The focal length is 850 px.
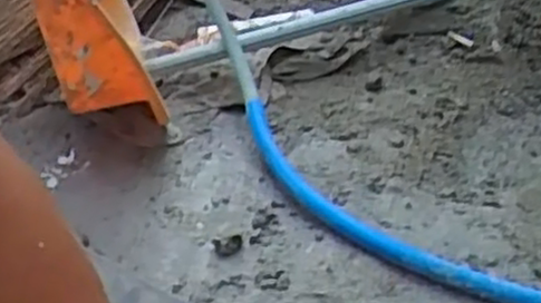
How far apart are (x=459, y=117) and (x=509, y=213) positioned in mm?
145

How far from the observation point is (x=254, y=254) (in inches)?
29.99

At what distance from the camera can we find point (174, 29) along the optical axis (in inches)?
44.04

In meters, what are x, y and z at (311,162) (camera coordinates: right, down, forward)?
(0.041, 0.010, 0.857)

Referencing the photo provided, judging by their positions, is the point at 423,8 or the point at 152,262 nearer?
the point at 152,262

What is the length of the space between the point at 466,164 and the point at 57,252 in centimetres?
59.3

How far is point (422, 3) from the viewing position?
3.324ft

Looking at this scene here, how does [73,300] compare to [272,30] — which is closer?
[73,300]

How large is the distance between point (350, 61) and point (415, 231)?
293 millimetres

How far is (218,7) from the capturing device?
3.535ft

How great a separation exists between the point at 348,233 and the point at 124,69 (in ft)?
0.871

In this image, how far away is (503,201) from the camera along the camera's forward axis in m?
0.809

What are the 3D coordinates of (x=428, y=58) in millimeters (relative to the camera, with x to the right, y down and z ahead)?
(181, -107, 969)

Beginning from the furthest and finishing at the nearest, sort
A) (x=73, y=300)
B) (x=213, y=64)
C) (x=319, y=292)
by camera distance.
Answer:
(x=213, y=64), (x=319, y=292), (x=73, y=300)

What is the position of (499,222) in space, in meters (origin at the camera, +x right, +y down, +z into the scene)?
(0.207, 0.064, 0.781)

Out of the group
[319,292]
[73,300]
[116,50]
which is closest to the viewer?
[73,300]

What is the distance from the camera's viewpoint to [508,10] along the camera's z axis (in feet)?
3.258

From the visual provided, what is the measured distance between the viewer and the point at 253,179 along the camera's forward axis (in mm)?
841

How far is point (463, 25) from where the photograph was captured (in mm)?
991

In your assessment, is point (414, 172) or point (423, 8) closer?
point (414, 172)

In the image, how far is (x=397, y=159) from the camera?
0.855 meters

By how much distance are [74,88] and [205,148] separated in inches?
6.19

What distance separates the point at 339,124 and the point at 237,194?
15.0cm
